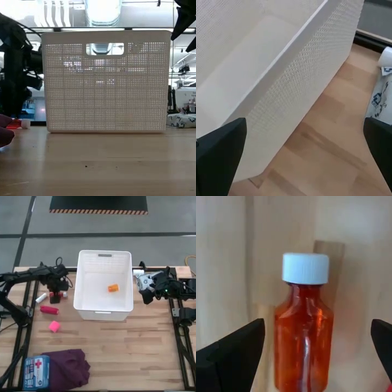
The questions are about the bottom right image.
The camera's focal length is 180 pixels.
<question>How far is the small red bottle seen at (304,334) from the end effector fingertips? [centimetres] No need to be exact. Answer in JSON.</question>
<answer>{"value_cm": 1}</answer>
